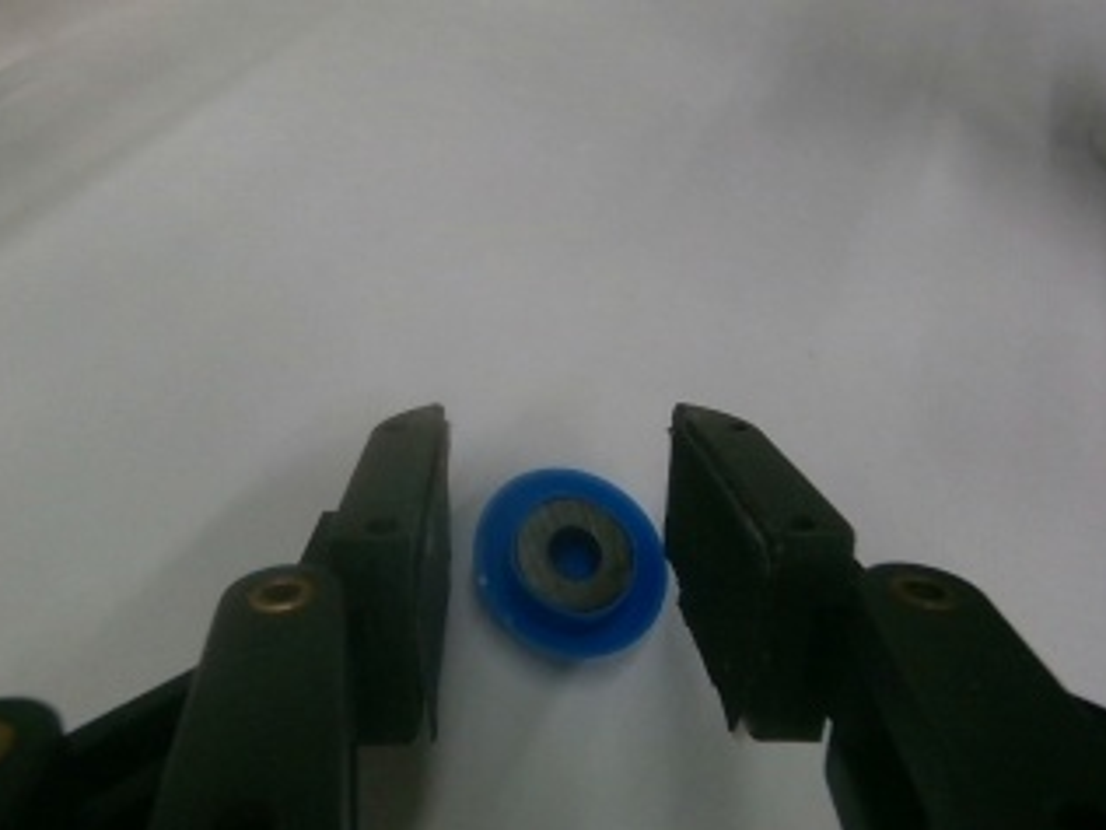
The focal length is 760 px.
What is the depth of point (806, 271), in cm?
16.9
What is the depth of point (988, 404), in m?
0.158
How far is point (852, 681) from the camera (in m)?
0.066
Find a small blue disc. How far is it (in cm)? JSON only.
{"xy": [572, 565], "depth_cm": 9.2}
